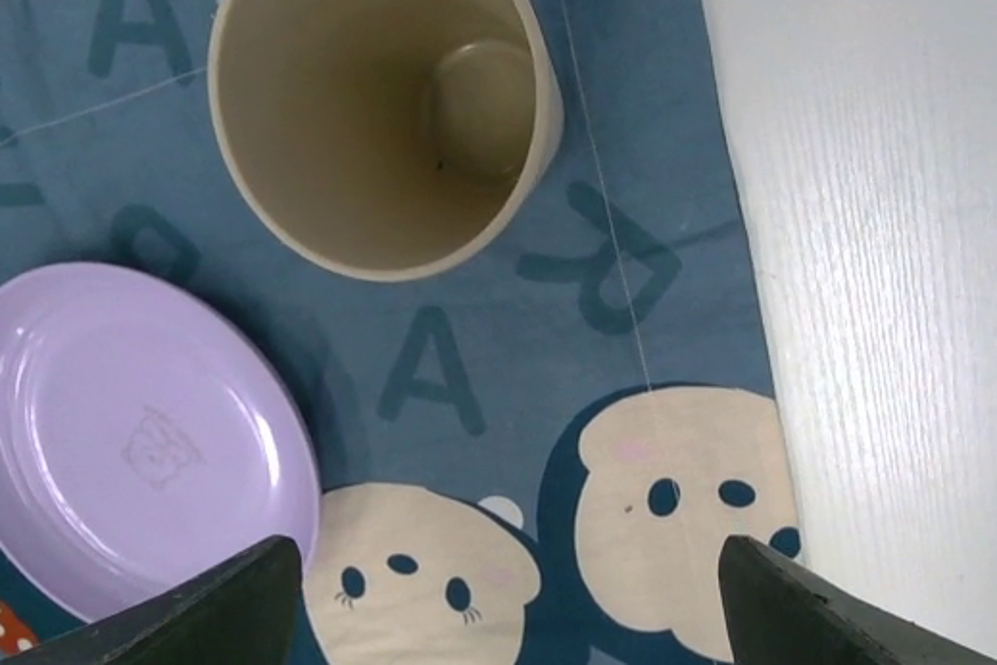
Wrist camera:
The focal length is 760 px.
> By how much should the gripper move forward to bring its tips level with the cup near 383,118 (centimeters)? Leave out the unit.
17.9
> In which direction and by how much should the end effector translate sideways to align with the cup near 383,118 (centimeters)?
left 4.7
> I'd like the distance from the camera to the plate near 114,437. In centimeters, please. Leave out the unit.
38.1
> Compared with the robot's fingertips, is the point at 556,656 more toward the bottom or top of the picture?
bottom
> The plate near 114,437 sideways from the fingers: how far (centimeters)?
left 20.6
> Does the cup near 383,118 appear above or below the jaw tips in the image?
above
